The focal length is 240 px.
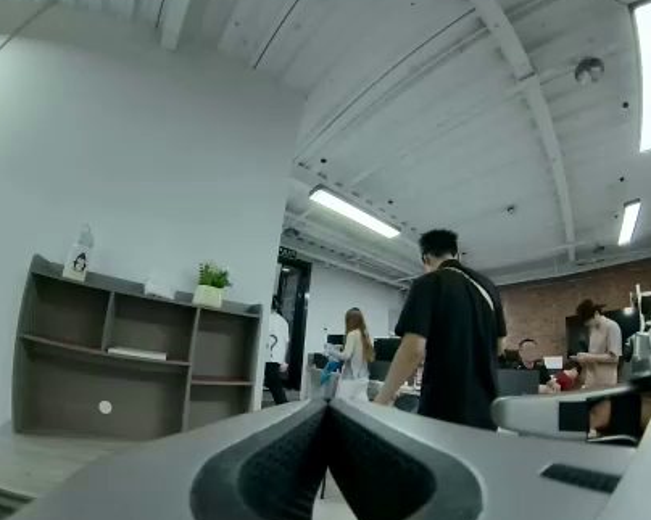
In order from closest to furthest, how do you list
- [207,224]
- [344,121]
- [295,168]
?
[207,224] < [344,121] < [295,168]

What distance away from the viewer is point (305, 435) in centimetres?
8.2

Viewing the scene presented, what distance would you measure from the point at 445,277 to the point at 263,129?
126.9 cm

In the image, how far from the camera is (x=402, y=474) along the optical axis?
5.7cm

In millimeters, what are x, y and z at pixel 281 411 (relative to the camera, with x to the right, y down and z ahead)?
(-19, 64, 90)

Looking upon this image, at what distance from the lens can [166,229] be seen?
91.2cm

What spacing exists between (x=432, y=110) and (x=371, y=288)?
388.2 centimetres

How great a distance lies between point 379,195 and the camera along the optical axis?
9.042ft

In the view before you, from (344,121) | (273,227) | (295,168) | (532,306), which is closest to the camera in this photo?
(273,227)

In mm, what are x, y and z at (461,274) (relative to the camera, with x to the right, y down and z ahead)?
(524, 49, 871)

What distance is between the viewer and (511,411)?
4.77 inches

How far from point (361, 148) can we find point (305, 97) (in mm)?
693

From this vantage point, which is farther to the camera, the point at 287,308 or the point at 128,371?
the point at 287,308

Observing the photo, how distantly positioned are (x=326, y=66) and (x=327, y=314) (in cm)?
365.5

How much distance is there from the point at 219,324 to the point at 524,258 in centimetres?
494.3

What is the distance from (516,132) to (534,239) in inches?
90.42

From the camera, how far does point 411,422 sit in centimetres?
7.8

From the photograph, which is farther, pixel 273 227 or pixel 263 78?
pixel 263 78

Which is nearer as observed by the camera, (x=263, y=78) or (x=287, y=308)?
(x=263, y=78)

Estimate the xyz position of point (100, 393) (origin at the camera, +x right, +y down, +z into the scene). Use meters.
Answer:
(-0.818, 0.467, 0.606)

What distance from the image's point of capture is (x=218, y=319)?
956 millimetres

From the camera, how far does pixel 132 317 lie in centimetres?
75.5

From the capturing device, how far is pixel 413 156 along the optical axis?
2.15 metres
